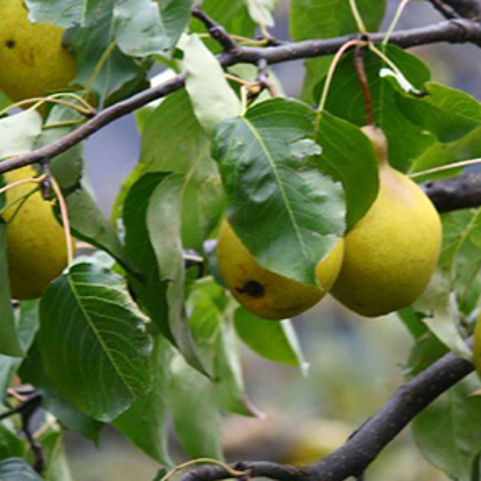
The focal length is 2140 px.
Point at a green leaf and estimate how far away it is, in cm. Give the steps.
Position in the image: (159, 257)
Edge pixels: (144, 174), (195, 365)
Span in the image = sqrt((195 - 144)^2 + (365 - 174)^2) = 198 px
Real span ≈ 8.7 cm
Depth = focal length * real span / span in the image = 2140 * 8.7 / 198 = 94.0 cm
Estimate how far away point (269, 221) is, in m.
0.869
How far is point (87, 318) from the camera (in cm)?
91.0
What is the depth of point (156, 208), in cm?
92.6
